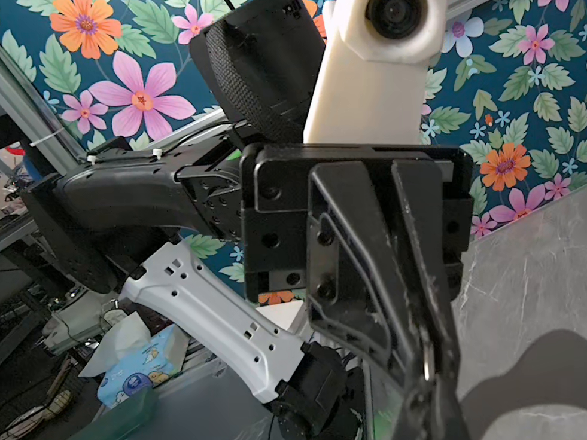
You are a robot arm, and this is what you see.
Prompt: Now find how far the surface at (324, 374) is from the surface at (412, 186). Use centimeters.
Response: 42.1 centimeters

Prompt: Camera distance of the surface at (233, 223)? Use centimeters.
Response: 29.1 centimeters

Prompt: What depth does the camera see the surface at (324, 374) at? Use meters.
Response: 0.521 meters

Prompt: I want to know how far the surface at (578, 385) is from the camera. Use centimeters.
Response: 41.6 centimeters

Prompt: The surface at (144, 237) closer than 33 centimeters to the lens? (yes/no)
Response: no

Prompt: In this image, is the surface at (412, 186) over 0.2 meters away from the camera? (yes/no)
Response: no

